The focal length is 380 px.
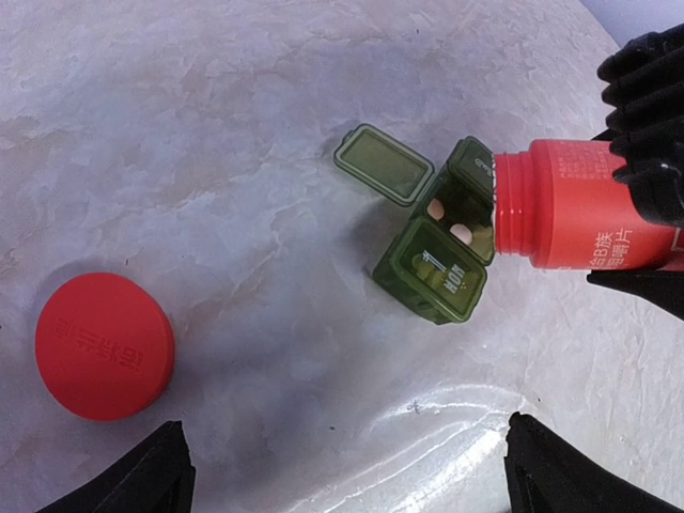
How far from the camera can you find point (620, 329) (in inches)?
8.00

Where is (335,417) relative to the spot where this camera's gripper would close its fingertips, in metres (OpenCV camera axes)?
(-0.004, 0.012, 0.045)

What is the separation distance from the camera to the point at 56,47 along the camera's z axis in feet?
0.48

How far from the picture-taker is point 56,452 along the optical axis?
10.2cm

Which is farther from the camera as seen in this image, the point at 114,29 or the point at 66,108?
the point at 114,29

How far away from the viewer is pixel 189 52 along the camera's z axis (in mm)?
170

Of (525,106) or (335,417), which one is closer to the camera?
(335,417)

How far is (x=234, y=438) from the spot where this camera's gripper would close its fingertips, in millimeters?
55

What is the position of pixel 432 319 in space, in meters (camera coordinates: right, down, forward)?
(0.037, 0.026, 0.154)

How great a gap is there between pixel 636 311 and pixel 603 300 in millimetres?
46

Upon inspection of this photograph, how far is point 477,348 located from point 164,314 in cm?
13.5

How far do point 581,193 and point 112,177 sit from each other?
0.587ft

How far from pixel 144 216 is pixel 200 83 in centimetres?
7.5

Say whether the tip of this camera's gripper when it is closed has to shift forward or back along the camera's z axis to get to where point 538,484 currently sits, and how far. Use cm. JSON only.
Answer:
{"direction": "back", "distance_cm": 1.9}

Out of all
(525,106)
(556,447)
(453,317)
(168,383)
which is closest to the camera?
(556,447)

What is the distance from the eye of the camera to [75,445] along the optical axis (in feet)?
0.35

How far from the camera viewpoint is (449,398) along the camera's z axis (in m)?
0.15

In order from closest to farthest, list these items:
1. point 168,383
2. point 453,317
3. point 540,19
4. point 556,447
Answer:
point 556,447
point 168,383
point 453,317
point 540,19

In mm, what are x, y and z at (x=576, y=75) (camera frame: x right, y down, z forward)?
(226, -176, 288)

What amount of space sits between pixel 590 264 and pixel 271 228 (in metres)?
0.12

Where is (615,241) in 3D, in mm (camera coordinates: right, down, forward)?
(89, -5, 101)

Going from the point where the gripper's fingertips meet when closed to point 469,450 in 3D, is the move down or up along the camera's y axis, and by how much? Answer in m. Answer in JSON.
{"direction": "down", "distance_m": 0.037}

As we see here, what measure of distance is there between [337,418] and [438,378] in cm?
4.8

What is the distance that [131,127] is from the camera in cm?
14.9

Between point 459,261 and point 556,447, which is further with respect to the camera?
point 459,261

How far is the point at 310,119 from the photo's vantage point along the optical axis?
0.18m

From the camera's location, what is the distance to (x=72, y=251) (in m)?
0.13
